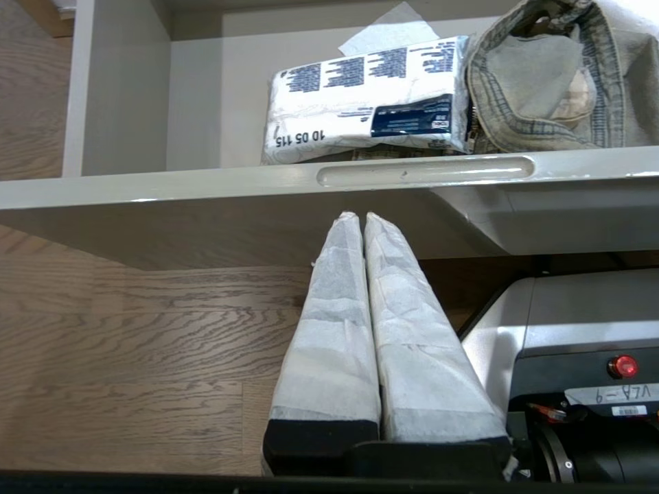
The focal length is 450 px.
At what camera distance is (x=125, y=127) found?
404 millimetres

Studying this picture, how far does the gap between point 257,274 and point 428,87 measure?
1.836 ft

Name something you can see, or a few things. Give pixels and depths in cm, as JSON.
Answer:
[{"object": "recessed handle", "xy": [424, 170], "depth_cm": 25.8}, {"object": "wood floor", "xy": [54, 329], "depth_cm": 87.3}]

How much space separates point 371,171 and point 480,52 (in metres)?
0.232

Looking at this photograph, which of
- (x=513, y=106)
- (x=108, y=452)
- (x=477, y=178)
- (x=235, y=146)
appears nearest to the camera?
(x=477, y=178)

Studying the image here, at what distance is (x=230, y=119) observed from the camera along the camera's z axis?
504mm

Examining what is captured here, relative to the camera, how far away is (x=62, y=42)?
1027 mm

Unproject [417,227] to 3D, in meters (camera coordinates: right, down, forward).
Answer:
(0.067, -0.015, 0.341)

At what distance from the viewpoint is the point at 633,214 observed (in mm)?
318

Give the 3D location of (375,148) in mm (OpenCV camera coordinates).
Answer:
(44, -95, 432)

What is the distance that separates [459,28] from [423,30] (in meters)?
0.041

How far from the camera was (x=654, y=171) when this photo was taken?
0.820 ft

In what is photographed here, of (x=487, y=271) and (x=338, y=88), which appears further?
(x=487, y=271)

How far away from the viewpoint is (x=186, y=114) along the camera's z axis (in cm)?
50.8

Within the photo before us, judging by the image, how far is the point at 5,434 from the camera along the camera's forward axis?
0.845 m

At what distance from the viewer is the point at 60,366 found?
0.857m

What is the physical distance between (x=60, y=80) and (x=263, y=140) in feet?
2.583

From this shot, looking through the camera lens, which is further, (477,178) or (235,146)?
(235,146)
